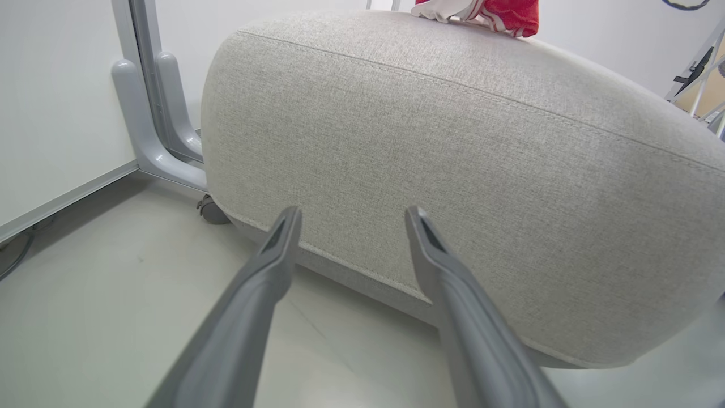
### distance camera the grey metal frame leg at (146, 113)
Its depth is about 46.5cm.

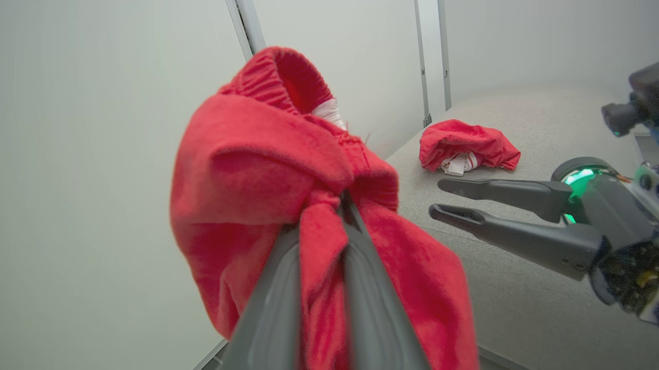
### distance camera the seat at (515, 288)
Its depth is about 35.4cm.

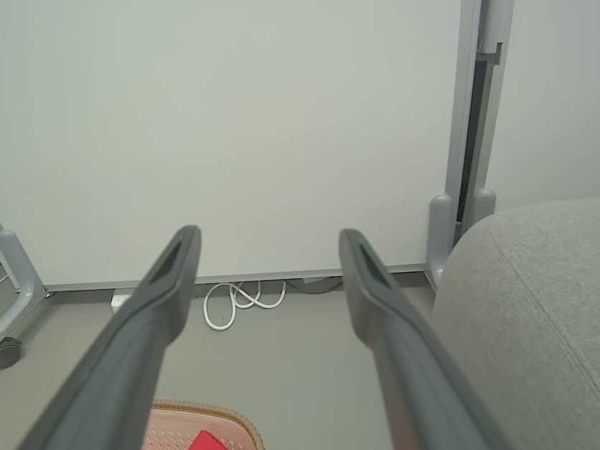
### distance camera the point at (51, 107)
Its depth is about 61.0cm.

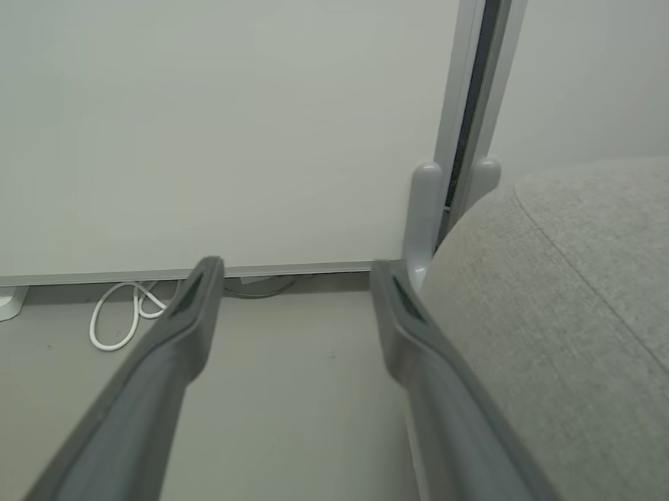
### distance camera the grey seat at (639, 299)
Its depth is about 15.4cm.

